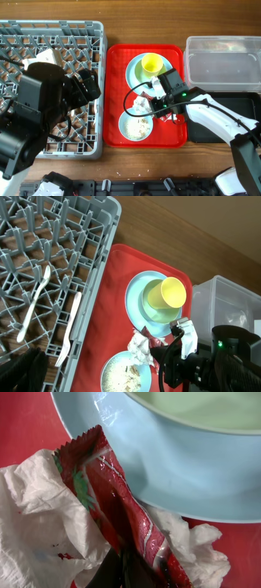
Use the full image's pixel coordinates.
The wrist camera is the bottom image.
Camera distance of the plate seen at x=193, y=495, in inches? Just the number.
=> 4
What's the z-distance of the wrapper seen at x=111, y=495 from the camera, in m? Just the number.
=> 0.08
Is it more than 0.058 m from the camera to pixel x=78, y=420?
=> Yes
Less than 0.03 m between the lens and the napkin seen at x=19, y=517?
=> No
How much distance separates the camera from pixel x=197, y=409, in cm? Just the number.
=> 9
